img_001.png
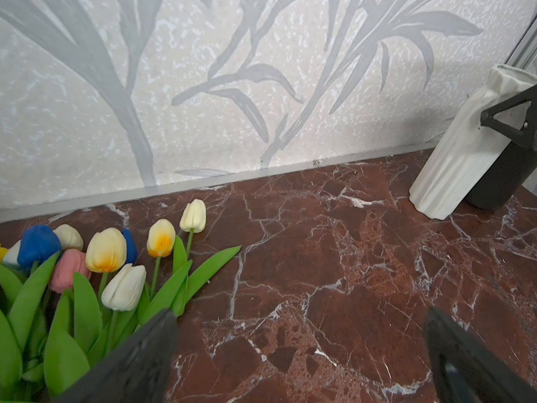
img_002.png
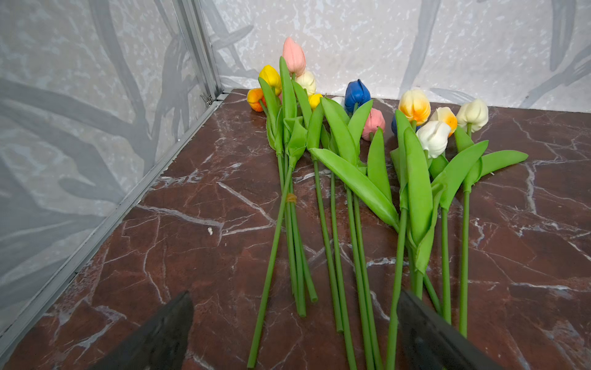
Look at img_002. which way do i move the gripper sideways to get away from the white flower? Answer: left
